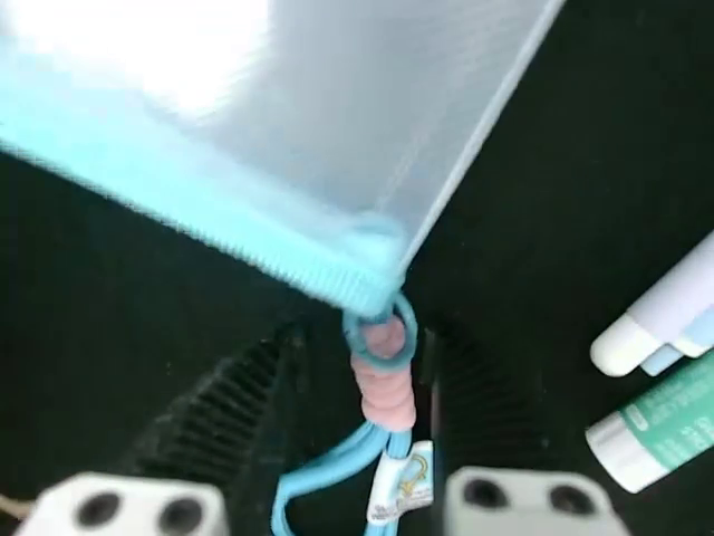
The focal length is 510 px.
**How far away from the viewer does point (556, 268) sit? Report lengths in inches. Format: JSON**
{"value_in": 5.2}

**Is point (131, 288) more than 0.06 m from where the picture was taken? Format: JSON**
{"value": true}

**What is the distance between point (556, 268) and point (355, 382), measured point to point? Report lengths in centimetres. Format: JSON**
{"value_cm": 6.5}

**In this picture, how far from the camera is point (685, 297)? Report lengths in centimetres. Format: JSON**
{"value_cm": 12.7}

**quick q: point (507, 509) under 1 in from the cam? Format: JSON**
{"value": false}

